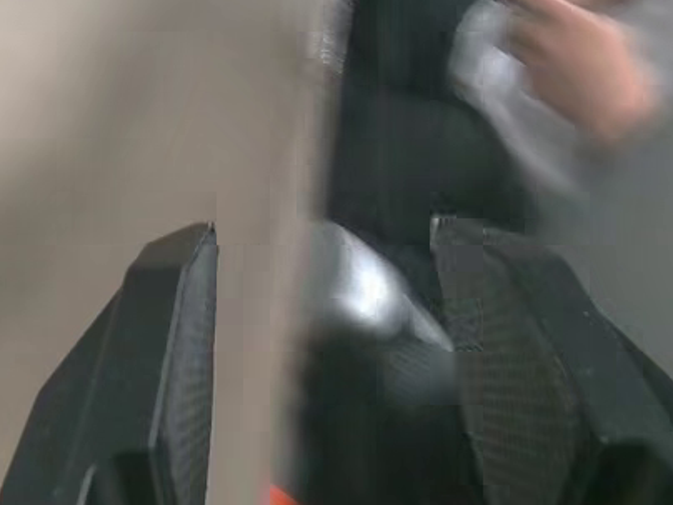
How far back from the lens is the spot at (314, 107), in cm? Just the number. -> 25.9
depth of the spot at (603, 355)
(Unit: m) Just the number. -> 0.067
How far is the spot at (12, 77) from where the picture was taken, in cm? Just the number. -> 18.6
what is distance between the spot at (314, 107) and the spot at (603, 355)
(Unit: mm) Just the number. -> 207
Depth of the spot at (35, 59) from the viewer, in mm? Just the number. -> 194
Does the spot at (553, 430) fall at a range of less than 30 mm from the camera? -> no
